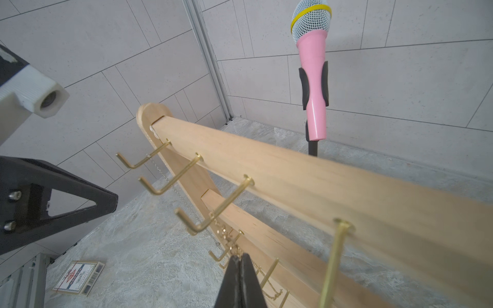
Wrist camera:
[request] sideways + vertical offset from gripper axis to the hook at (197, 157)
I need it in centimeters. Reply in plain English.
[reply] Go 2.7 cm left and 4.3 cm up.
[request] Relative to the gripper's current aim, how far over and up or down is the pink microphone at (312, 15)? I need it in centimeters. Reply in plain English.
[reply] 9.1 cm right and 14.6 cm up, roughly.
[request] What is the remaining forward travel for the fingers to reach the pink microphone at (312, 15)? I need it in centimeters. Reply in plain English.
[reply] Something like 21.2 cm.
